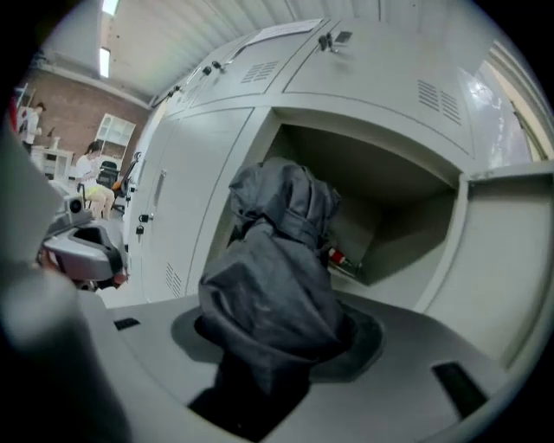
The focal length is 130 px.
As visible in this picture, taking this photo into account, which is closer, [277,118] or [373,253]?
[277,118]

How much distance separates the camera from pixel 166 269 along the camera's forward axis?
0.741 feet

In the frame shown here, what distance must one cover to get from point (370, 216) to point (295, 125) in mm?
428

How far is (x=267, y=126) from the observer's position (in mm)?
151

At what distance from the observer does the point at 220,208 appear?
16.1 cm

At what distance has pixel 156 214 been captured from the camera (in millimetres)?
255

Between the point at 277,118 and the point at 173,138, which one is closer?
the point at 277,118

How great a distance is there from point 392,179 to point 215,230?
11.34 inches

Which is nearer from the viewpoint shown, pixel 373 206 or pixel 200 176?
pixel 200 176

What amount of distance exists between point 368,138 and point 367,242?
42.4 centimetres

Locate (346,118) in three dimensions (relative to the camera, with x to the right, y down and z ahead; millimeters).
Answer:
(75, -112, 112)

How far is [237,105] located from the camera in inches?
6.53

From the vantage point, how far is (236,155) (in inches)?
6.13

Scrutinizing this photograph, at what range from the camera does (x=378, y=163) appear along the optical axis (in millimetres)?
153

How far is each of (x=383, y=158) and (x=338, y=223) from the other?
35.0cm

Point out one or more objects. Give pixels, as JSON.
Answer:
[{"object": "bunched fabric", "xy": [277, 268]}]

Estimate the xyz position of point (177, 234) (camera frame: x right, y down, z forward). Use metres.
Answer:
(-0.183, 0.024, 0.203)

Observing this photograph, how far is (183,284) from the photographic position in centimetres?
19.5
